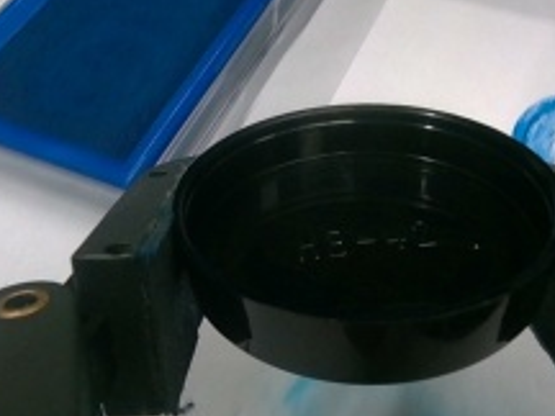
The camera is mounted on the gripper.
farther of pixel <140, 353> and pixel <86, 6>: pixel <86, 6>
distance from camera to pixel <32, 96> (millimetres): 176
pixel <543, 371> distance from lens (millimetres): 125
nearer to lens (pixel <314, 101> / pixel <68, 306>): pixel <68, 306>
